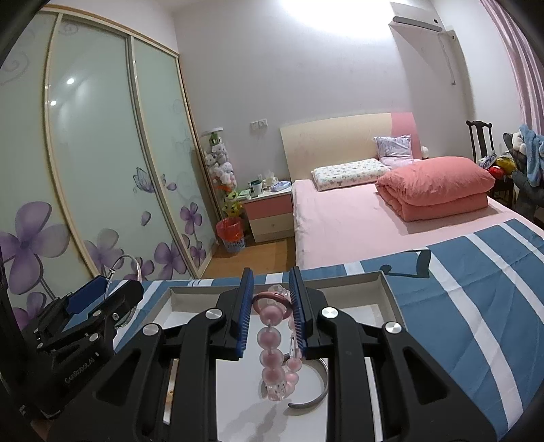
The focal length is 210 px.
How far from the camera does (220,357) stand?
0.205ft

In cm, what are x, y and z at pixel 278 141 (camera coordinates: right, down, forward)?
(6.8, -80.1, 201.5)

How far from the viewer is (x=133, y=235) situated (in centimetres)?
108.7

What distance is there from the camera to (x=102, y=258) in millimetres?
812

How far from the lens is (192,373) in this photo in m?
0.04

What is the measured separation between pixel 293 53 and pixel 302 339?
7.729 feet

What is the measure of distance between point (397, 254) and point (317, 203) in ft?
3.80

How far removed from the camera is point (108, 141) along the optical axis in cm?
91.7

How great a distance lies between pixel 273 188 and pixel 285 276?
164.7cm

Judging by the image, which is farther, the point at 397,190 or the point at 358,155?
the point at 358,155

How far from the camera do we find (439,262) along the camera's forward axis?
0.25 meters

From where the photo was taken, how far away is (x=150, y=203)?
1.30 m

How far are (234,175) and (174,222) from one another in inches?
35.80

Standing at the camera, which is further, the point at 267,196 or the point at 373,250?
the point at 267,196

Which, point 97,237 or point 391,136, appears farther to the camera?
point 391,136

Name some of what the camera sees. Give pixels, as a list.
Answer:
- pink bead bracelet (272, 343)

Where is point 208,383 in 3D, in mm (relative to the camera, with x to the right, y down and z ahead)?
(-18, 46, 44)

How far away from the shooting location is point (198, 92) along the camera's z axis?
1.86 meters
